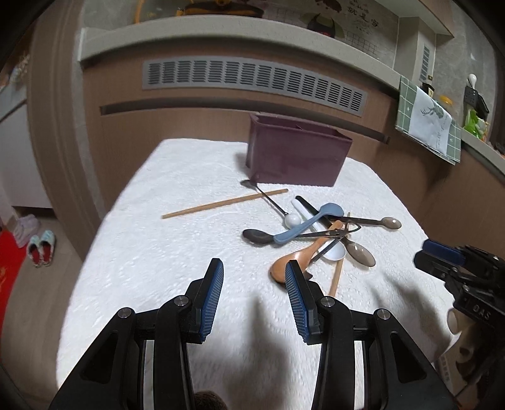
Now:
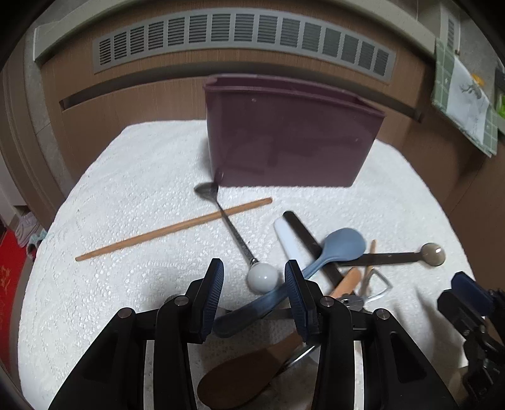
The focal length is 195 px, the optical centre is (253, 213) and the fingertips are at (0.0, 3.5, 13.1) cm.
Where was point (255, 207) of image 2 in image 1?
[279, 193]
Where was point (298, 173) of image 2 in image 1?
[300, 178]
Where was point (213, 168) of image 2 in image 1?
[252, 172]
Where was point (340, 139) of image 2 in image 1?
[325, 157]
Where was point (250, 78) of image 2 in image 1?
[274, 117]
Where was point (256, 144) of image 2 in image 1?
[280, 158]
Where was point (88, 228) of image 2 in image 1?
[165, 200]
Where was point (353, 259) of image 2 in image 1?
[337, 216]
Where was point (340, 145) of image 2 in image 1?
[325, 161]
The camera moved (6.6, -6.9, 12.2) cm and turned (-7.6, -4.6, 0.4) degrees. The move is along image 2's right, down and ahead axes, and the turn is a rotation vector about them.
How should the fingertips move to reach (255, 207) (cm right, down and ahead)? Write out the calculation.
In image 1: (279, 193)
Lens distortion: small
Corrected for the turn = (279, 193) rotated by (7.6, 4.6, -0.4) degrees = (296, 166)
Parallax in x = 296 - 255 = 41 px
Pixels from centre = 296 - 253 = 43 px
Depth = (focal length · move right - pixels from centre · move ahead) / parallax = (195 · 6.6 - 43 · 12.2) / 41 = (1287 - 524.6) / 41 = 762.4 / 41 = 18.6 cm
Right of the camera = (x - centre x) · depth / focal length = (255 - 253) · 18.6 / 195 = 0.2 cm
Down from the camera = (y - centre y) · depth / focal length = (207 - 213) · 18.6 / 195 = -0.6 cm
Offset = (right, down, depth) - fingertips = (0.2, -0.6, 18.6) - (0.0, 3.5, 13.1) = (0.2, -4.1, 5.5) cm
Between the fingers? no
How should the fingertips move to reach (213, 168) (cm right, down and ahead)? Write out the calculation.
In image 1: (252, 172)
Lens distortion: small
Corrected for the turn = (252, 172) rotated by (7.6, 4.6, -0.4) degrees = (268, 144)
Parallax in x = 268 - 213 = 55 px
Pixels from centre = 268 - 253 = 15 px
Depth = (focal length · move right - pixels from centre · move ahead) / parallax = (195 · 6.6 - 15 · 12.2) / 55 = (1287 - 183) / 55 = 1104 / 55 = 20.1 cm
Right of the camera ≈ -4.3 cm
Down from the camera ≈ -4.8 cm
Offset = (right, down, depth) - fingertips = (-4.3, -4.8, 20.1) - (0.0, 3.5, 13.1) = (-4.3, -8.3, 7.0) cm
Between the fingers? no
